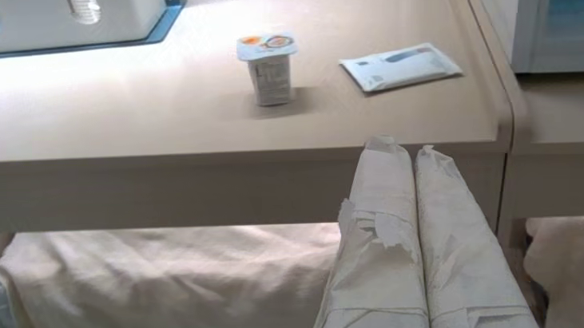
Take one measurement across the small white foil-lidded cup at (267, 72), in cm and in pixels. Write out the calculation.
Actual size ≈ 7.8 cm
Opposite edges: (267, 34), (267, 105)
Apparent size = 105 − 34 = 71 px
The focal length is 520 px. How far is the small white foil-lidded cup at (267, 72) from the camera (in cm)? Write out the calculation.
Depth = focal length × actual size ÷ apparent size = 520 × 7.8 ÷ 71 = 57.1 cm
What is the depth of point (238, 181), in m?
0.534
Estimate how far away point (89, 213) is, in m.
0.568
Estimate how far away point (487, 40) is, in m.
0.628
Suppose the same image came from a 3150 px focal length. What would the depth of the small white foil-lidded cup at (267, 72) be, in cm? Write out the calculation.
Depth = focal length × actual size ÷ apparent size = 3150 × 7.8 ÷ 71 = 346.1 cm
